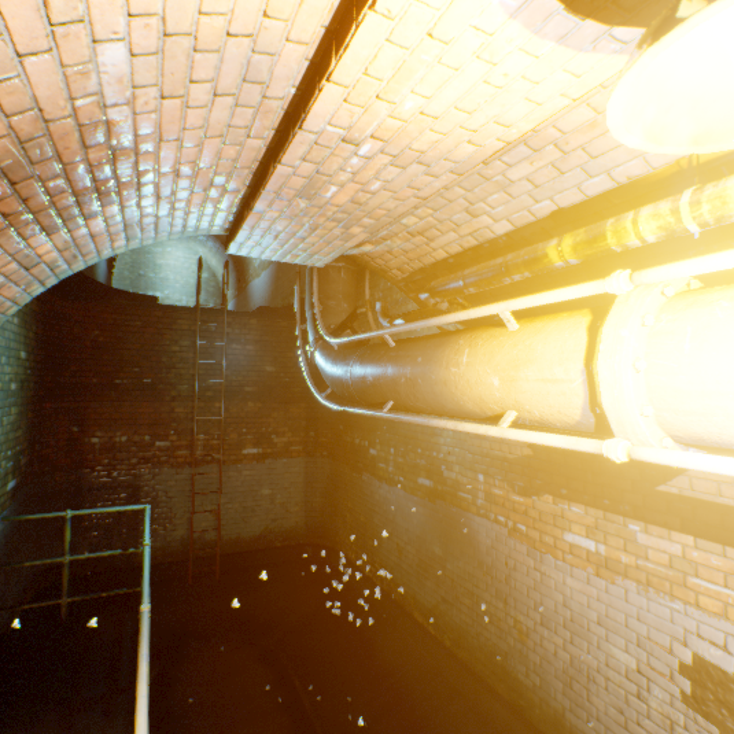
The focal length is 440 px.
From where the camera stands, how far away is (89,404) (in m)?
6.78

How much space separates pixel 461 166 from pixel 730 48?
1.26 metres

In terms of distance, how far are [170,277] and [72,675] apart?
769 inches

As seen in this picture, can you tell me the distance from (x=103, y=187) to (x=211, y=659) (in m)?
6.15

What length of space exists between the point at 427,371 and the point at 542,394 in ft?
2.36

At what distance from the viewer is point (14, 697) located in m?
3.67

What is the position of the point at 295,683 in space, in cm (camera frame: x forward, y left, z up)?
(534, 89, -394)

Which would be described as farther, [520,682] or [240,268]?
[240,268]

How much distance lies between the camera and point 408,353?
247 centimetres

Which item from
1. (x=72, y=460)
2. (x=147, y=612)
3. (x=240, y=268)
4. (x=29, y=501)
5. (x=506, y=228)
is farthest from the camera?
(x=240, y=268)

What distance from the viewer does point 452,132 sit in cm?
177

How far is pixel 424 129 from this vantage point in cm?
175

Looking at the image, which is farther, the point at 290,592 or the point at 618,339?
the point at 290,592

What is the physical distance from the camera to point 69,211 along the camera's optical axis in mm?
2060

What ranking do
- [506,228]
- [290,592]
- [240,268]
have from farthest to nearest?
[240,268], [290,592], [506,228]

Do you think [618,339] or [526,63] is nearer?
[618,339]

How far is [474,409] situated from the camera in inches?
79.3

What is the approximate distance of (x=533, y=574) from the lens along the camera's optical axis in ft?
13.0

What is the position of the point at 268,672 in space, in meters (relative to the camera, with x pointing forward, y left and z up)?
(5.55, 1.28, -3.95)

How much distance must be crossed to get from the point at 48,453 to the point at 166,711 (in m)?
3.78

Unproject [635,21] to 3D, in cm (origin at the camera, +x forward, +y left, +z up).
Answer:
(123, -73, 94)

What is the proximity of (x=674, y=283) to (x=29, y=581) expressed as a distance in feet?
25.4

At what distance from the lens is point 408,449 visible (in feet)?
19.6
